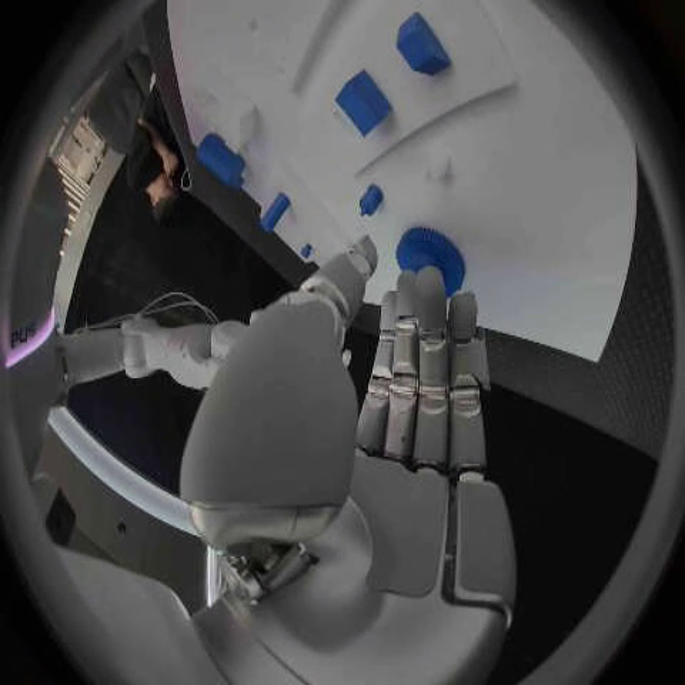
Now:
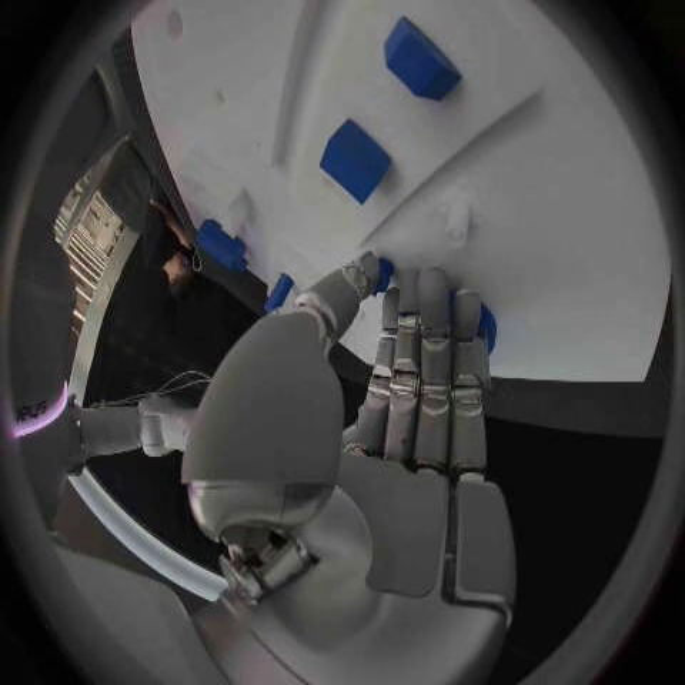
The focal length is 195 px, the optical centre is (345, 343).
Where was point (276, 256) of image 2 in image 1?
[276, 175]
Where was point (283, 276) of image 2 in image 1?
[280, 195]
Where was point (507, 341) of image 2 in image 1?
[474, 287]
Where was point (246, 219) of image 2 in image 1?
[252, 136]
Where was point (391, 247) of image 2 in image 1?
[384, 180]
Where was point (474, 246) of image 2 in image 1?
[452, 192]
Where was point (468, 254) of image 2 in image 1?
[446, 198]
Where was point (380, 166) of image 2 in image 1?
[383, 110]
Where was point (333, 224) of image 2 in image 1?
[336, 151]
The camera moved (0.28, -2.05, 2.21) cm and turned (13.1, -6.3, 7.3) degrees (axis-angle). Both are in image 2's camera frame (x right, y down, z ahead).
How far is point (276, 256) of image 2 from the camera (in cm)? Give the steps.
Match in image 1: (276, 175)
Lens distortion: too large to triangulate
Estimated depth: about 17.2 cm
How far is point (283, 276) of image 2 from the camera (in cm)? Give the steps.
Match in image 1: (280, 195)
Lens distortion: too large to triangulate
Estimated depth: about 18.5 cm
